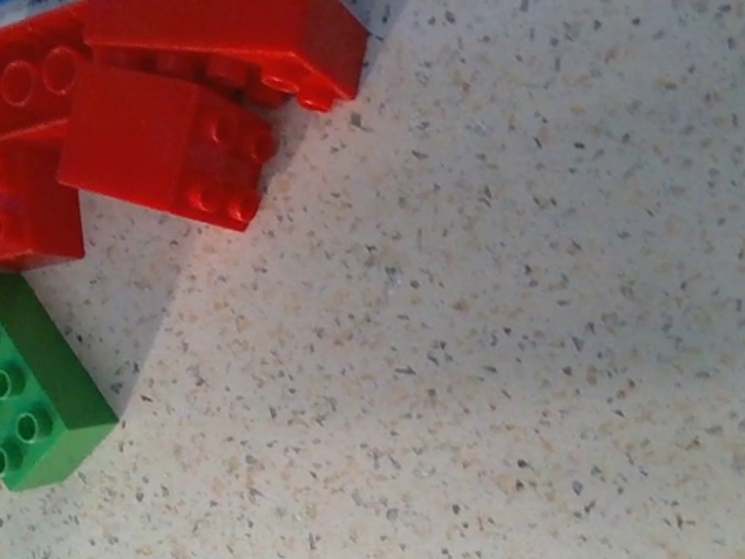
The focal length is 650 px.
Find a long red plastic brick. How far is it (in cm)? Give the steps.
Position in the image: (5, 80)
Edge pixels: (5, 27), (20, 140)
Apparent span = sqrt((20 - 5)**2 + (140 - 27)**2) = 114 px
Physical span ~ 3.3 cm
Distance = focal length * physical span / apparent span = 650 * 3.3 / 114 = 18.8 cm
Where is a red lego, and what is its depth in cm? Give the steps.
Position in the image: (160, 143)
Edge pixels: (152, 206), (185, 81)
Apparent span = sqrt((185 - 152)**2 + (206 - 81)**2) = 129 px
Physical span ~ 3.1 cm
Distance = focal length * physical span / apparent span = 650 * 3.1 / 129 = 15.6 cm
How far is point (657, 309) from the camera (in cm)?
15.0
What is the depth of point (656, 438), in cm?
15.1
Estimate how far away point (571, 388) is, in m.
0.16
